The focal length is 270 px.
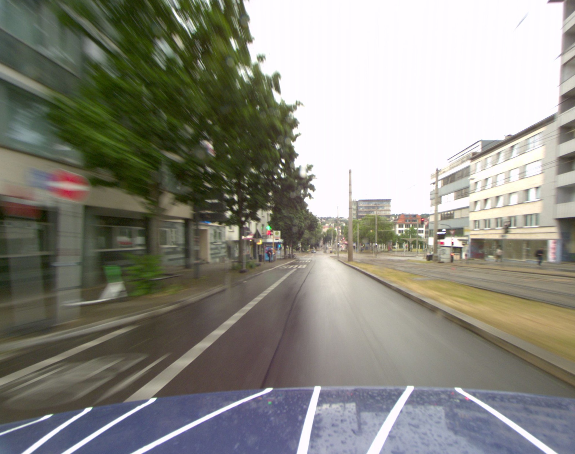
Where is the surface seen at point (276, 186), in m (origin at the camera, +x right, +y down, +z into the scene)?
(-0.64, -2.77, 19.61)

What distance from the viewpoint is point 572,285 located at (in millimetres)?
9219

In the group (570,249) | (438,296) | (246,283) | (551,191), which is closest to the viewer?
(438,296)

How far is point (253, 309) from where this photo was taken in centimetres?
775

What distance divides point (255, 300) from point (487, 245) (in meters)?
42.3

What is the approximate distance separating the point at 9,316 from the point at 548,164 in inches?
1498

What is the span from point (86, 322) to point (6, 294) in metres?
6.13

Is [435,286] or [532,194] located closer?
[435,286]

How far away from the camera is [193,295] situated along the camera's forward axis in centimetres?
998

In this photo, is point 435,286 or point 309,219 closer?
point 435,286

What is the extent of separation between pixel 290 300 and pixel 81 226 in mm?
7790

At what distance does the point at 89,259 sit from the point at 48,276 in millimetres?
3043

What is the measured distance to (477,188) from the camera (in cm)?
3725

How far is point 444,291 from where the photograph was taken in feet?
26.8

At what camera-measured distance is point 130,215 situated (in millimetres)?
13486

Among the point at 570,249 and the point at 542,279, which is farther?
the point at 570,249

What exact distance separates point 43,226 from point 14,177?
15.2ft

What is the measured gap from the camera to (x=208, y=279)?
13898 mm

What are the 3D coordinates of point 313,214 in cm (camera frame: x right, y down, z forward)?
(530, -228, 5334)

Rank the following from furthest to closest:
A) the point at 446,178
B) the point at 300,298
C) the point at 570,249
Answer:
1. the point at 446,178
2. the point at 570,249
3. the point at 300,298

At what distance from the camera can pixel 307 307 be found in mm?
7386

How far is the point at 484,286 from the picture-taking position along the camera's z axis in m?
9.45

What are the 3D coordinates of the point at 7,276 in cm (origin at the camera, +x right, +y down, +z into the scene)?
(-980, 182, 1084)
